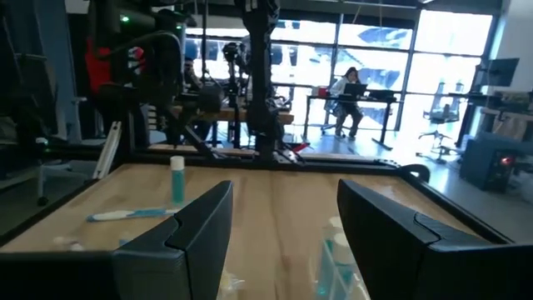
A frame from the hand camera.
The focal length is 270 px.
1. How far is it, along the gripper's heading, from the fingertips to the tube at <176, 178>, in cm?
~33.1cm
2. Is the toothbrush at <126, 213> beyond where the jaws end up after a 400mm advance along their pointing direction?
No
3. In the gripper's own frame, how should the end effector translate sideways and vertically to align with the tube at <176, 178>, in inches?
6.6in left; 6.5in down
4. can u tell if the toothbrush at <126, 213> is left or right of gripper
Left
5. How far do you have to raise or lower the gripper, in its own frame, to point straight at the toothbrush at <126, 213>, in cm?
20.4cm down
